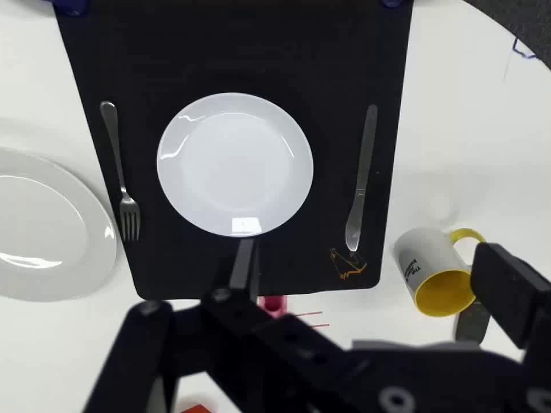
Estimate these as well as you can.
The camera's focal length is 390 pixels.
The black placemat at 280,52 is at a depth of 43.1 cm.
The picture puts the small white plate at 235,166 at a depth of 49.3 cm.
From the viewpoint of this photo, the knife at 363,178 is 50.9 cm away.
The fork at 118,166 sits 48.8 cm from the camera.
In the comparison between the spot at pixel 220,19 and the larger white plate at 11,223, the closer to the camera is the spot at pixel 220,19.
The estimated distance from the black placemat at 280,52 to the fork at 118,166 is 23.9 cm.
